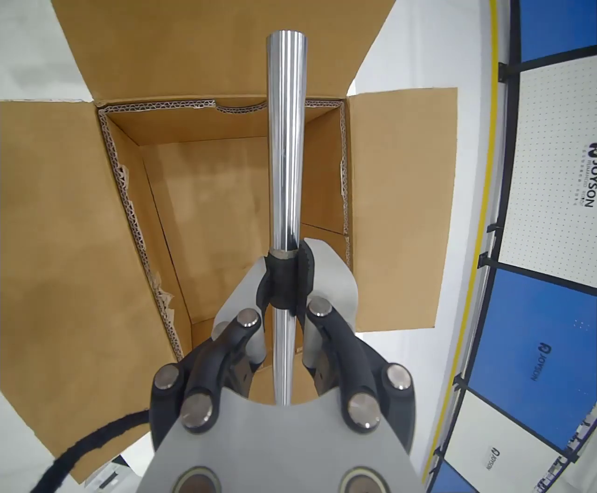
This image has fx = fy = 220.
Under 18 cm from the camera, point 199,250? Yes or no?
No
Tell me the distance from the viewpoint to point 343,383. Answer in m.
0.062 m
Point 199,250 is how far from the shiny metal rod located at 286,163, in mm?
302 mm
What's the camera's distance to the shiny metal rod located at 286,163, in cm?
10.5 cm
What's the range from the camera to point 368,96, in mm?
233 mm
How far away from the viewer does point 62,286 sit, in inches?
6.1 in
